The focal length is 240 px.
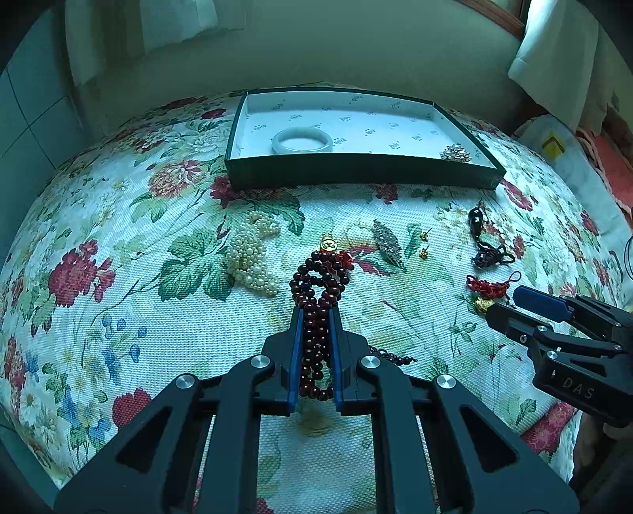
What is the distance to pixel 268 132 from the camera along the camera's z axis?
28.0cm

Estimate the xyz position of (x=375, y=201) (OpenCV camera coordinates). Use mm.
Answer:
(55, -51, 219)

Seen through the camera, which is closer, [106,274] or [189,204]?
[106,274]

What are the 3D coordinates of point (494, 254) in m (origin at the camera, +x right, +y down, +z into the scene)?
(0.164, -0.001, 0.181)

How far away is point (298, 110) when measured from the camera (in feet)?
1.073

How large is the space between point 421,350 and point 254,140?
27.8 centimetres

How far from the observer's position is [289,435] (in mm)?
109

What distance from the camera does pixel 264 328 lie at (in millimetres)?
146

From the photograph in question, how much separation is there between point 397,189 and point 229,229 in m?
0.166

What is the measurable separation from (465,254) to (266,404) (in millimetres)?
203

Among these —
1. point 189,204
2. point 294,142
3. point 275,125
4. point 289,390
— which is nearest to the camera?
point 289,390

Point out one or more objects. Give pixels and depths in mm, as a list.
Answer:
- bed (119, 245): 172 mm
- tray (356, 174): 221 mm

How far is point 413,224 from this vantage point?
0.206m

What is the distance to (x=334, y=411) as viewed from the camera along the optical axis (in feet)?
0.391

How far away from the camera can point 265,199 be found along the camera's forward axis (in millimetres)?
211

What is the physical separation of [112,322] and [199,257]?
0.092 m

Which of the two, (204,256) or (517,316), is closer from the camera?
(517,316)

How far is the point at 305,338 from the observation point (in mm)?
115
